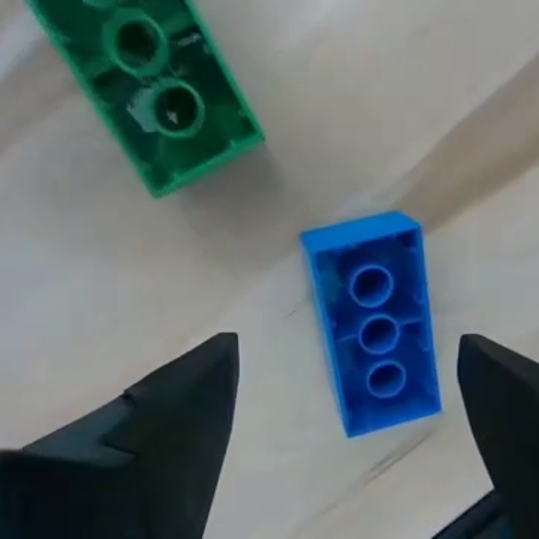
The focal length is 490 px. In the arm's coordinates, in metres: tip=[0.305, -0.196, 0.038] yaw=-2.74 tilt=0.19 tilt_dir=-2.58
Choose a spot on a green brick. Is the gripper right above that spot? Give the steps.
Green brick: at (147, 86)
Where the gripper would land: (325, 301)
Error right in the picture ≈ -0.044 m
Error up in the picture ≈ 0.060 m
Picture right, in the arm's axes = (cos(yaw), sin(yaw)) = (cos(-2.74), sin(-2.74)) = (-0.920, -0.391)
Picture up, in the arm's axes = (-sin(yaw), cos(yaw)) = (0.391, -0.920)
Move = error right × picture right + error up × picture up = -0.044 × (-0.920, -0.391) + 0.060 × (0.391, -0.920) = (0.064, -0.038) m
New position = tip + move = (0.305, -0.196) + (0.064, -0.038) = (0.369, -0.234) m
Length of the move = √(0.064² + (-0.038)²) = 0.074 m
Lined up (within 0.02 m)? 0.074 ≥ 0.02, so no
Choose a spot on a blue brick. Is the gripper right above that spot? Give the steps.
Blue brick: at (373, 343)
Where the gripper would land: (325, 301)
Error right in the picture ≈ 0.015 m
Error up in the picture ≈ -0.015 m
Picture right, in the arm's axes = (cos(yaw), sin(yaw)) = (cos(-2.74), sin(-2.74)) = (-0.920, -0.391)
Picture up, in the arm's axes = (-sin(yaw), cos(yaw)) = (0.391, -0.920)
Move = error right × picture right + error up × picture up = 0.015 × (-0.920, -0.391) + (-0.015) × (0.391, -0.920) = (-0.020, 0.008) m
New position = tip + move = (0.305, -0.196) + (-0.020, 0.008) = (0.285, -0.188) m
Length of the move = √((-0.020)² + 0.008²) = 0.022 m
Lined up (within 0.02 m)? 0.022 ≥ 0.02, so no
